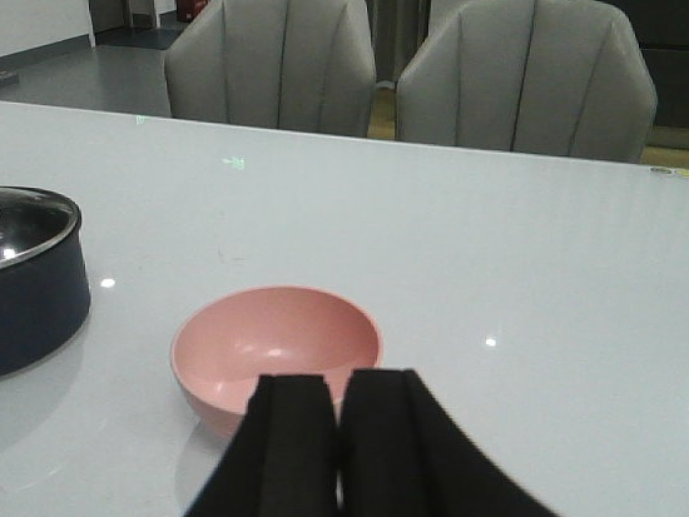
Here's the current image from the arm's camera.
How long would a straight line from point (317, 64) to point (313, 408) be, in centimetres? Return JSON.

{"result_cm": 127.1}

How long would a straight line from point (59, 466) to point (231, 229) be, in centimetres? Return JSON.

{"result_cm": 32.5}

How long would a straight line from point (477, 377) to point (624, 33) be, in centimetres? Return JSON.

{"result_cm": 91.1}

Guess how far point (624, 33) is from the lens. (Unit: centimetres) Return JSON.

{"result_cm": 111.0}

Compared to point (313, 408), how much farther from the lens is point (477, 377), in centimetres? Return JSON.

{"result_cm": 35.2}

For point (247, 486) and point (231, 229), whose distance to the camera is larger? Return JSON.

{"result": "point (231, 229)"}

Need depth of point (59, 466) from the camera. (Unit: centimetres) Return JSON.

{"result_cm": 37.8}

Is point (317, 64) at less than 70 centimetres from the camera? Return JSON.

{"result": false}

